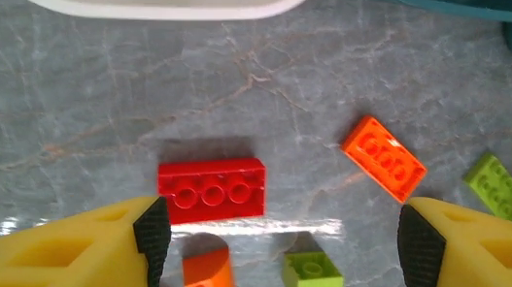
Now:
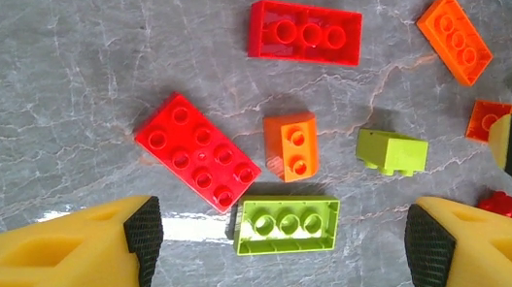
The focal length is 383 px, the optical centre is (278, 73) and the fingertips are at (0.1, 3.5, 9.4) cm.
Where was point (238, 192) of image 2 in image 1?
out of view
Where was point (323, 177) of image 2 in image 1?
out of view
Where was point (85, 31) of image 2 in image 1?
[0, 214]
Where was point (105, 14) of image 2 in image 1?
[17, 195]
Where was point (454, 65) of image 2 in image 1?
[384, 182]
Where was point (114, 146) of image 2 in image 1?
out of view
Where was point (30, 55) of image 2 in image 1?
out of view
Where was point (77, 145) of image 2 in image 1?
out of view
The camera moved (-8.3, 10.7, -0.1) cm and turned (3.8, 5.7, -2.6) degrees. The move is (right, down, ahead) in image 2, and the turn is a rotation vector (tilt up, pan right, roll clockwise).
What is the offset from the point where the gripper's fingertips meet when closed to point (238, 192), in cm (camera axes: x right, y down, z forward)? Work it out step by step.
Same point in image 1: out of view, so can't triangulate
Depth by eye ≈ 20.8 cm
Right of the camera = (x - centre x) * depth / focal length = (238 - 278) * 20.8 / 383 = -2.2 cm
Down from the camera = (y - centre y) * depth / focal length = (192 - 73) * 20.8 / 383 = 6.5 cm
Offset = (right, down, depth) - fingertips = (-2.2, 6.5, 20.8) - (0.1, 3.5, 9.4) = (-2.3, 3.0, 11.4) cm
Between the fingers? no
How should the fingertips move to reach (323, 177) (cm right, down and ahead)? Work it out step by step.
Same point in image 1: out of view, so can't triangulate
Depth by eye ≈ 24.9 cm
Right of the camera = (x - centre x) * depth / focal length = (323 - 278) * 24.9 / 383 = 2.9 cm
Down from the camera = (y - centre y) * depth / focal length = (177 - 73) * 24.9 / 383 = 6.8 cm
Offset = (right, down, depth) - fingertips = (2.9, 6.8, 24.9) - (0.1, 3.5, 9.4) = (2.8, 3.3, 15.5) cm
Between the fingers? no
